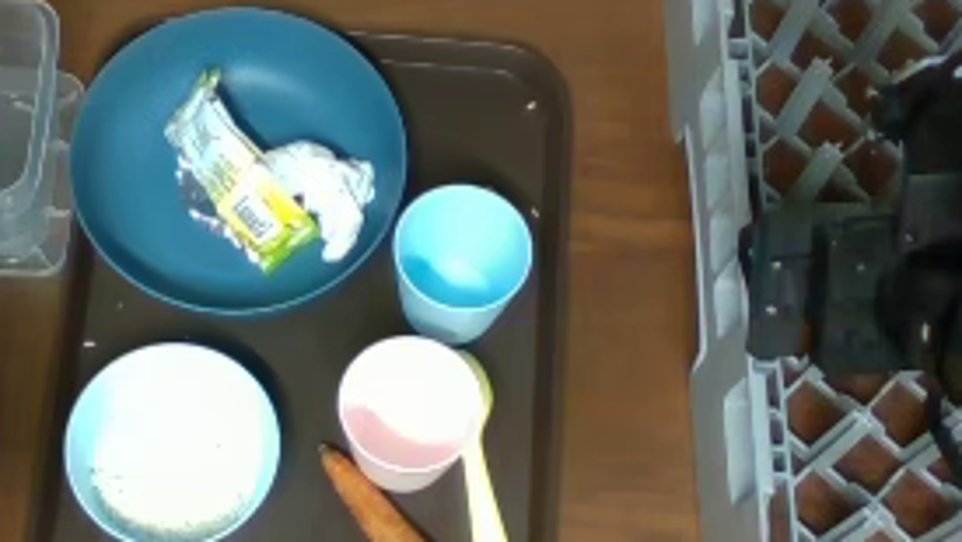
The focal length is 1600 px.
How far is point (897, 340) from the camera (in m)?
0.661
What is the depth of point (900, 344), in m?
0.659
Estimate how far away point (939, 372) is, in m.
0.636
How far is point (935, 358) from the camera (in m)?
0.635
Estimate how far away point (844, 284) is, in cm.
67.0
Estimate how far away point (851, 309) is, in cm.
67.4
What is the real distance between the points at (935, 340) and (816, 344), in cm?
6.2
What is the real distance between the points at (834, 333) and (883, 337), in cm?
2.1
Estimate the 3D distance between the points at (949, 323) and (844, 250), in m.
0.062
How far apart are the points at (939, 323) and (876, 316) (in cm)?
4.5
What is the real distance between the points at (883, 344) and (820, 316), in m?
0.031
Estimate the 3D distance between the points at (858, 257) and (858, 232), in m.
0.011
